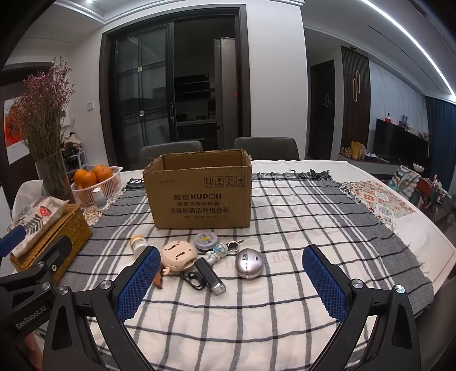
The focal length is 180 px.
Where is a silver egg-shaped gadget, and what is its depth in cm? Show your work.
Location: (250, 262)
Opposite edges: (235, 263), (264, 263)
Size in the image = 264 − 235 = 29 px
Real size ≈ 4.9 cm
Distance from the camera = focal length × real size / size in the image = 180 × 4.9 / 29 = 30.4 cm
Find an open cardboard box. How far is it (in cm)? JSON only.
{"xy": [200, 194], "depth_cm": 35.8}
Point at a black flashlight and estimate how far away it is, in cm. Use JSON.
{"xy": [209, 275], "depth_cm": 26.0}
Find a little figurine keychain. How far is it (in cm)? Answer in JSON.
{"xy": [218, 251], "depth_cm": 31.5}
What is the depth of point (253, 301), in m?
0.239
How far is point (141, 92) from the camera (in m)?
1.387
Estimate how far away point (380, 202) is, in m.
0.472
